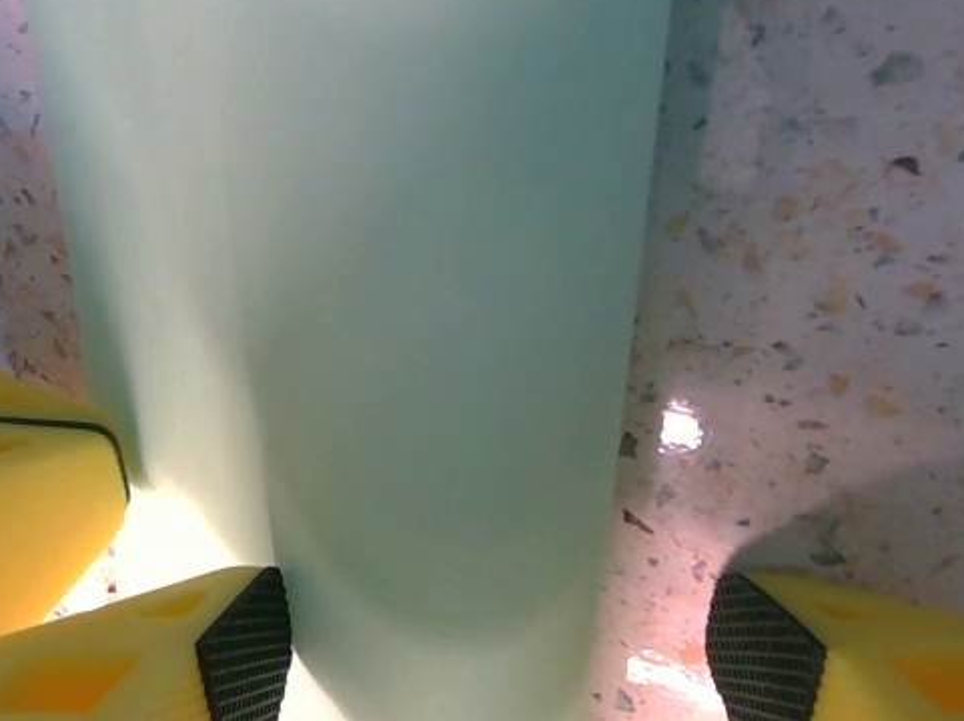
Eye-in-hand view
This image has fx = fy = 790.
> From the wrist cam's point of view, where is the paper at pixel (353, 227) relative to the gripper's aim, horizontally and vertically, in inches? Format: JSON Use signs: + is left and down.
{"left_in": 0.6, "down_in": -1.8}
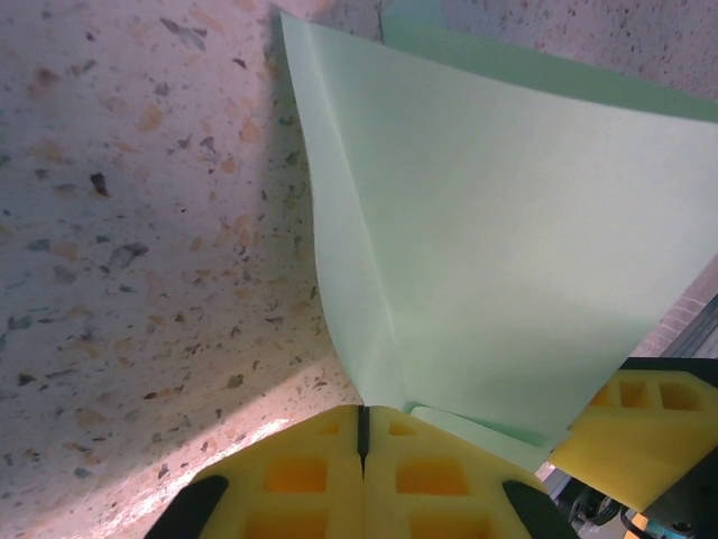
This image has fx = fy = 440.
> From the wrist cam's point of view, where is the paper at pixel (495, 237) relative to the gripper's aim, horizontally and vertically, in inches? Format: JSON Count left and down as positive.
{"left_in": -1.0, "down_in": -1.5}
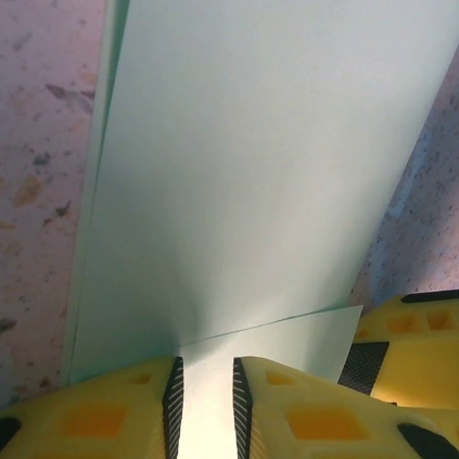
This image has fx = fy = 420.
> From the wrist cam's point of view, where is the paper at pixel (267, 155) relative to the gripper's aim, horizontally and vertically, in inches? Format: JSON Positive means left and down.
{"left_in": -0.5, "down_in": -1.8}
